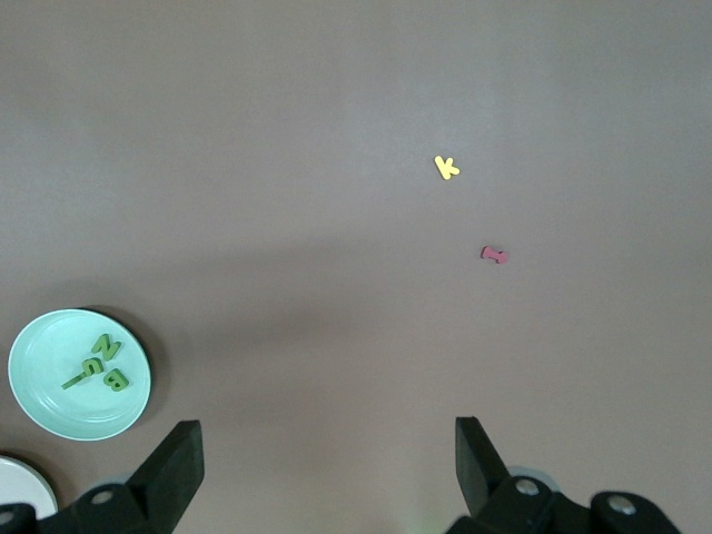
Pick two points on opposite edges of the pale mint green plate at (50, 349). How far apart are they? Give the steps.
Real size ≈ 19.4 cm
Opposite edges: (79, 309), (79, 439)
Size in pixels = 439 - 309 = 130 px
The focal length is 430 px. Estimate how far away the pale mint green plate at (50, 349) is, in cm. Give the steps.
Distance = focal length * real size / size in pixels = 430 * 19.4 / 130 = 64.2 cm
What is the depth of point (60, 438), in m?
0.651
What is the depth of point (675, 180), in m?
0.583
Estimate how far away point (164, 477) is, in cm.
11.9
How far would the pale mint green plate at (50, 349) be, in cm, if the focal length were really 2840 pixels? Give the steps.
Distance = focal length * real size / size in pixels = 2840 * 19.4 / 130 = 423.8 cm
